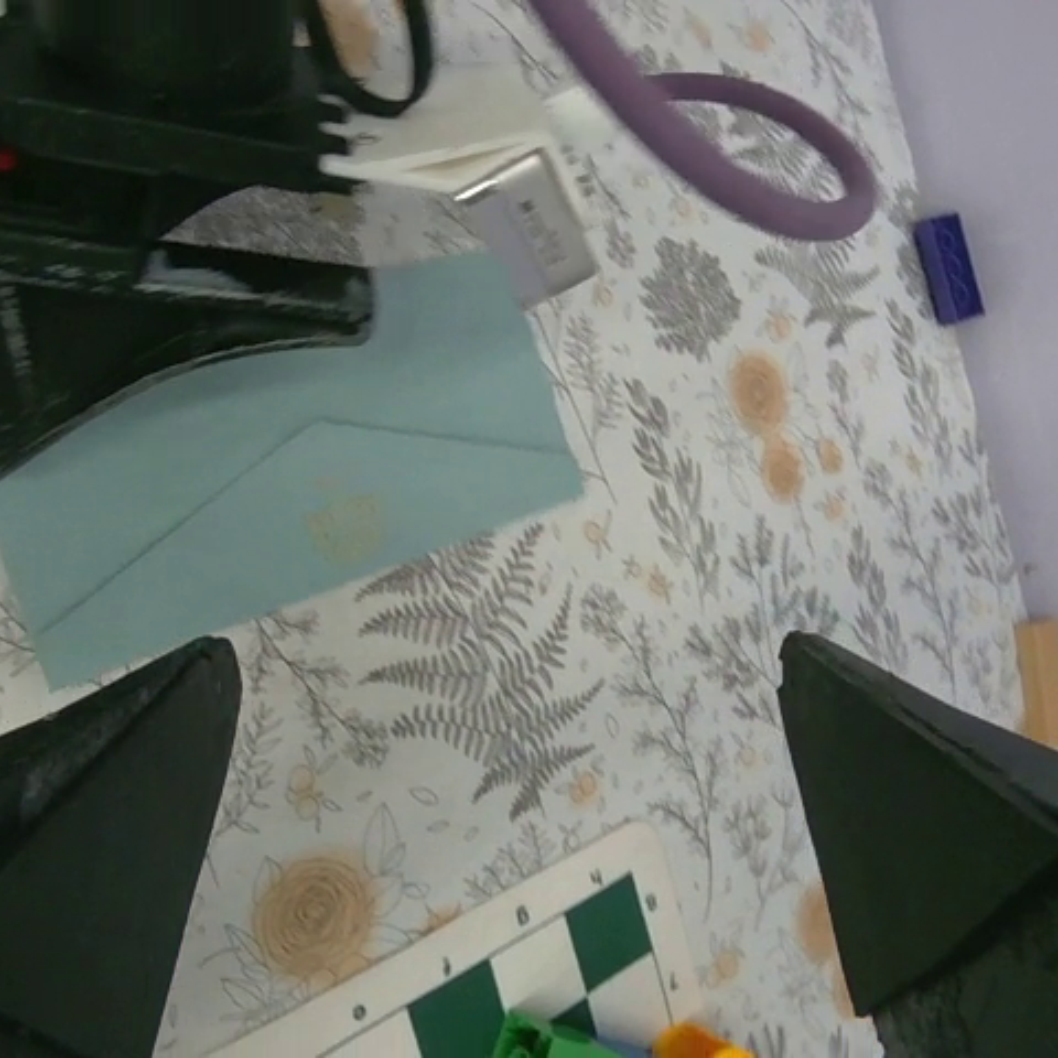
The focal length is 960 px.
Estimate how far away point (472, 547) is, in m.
0.38
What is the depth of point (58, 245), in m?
0.19
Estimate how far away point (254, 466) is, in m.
0.34
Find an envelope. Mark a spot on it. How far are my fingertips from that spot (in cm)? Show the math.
Where the fingertips would meet: pixel (506, 657), depth ≈ 14.9 cm
Envelope: pixel (278, 474), depth ≈ 34.3 cm
Ahead = object depth − fingertip depth = 34.3 − 14.9 = 19.4 cm
Right of the fingertips ≈ -8.3 cm
Down from the fingertips ≈ -4.2 cm
Distance = √(ahead² + right² + down²) = √(19.4² + (-8.3)² + (-4.2)²) = 21.5 cm
